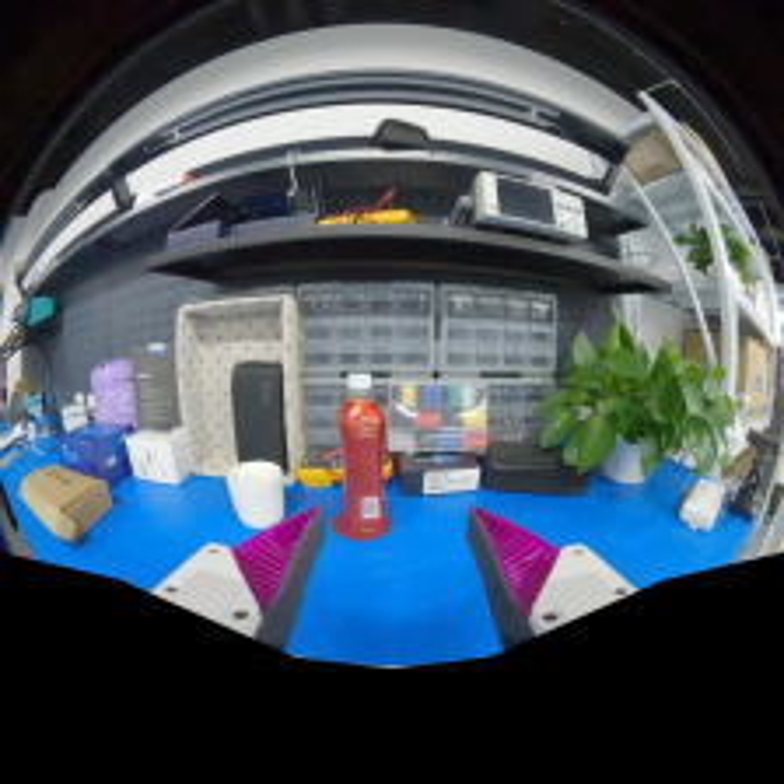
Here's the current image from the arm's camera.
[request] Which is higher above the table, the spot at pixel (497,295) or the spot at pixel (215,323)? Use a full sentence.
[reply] Of the spot at pixel (497,295) and the spot at pixel (215,323), the spot at pixel (497,295) is higher.
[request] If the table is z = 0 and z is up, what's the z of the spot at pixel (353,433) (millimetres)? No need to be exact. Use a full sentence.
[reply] Measured up from the table, the spot at pixel (353,433) is at 157 mm.
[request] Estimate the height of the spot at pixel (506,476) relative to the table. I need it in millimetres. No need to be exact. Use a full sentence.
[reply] Relative to the table, the height of the spot at pixel (506,476) is 40 mm.
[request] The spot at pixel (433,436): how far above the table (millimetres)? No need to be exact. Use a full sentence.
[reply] Measured up from the table, the spot at pixel (433,436) is at 91 mm.
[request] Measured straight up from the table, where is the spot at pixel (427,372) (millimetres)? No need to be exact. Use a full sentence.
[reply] Measured up from the table, the spot at pixel (427,372) is at 208 mm.
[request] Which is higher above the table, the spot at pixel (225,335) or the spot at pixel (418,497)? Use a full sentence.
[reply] The one that's higher is the spot at pixel (225,335).
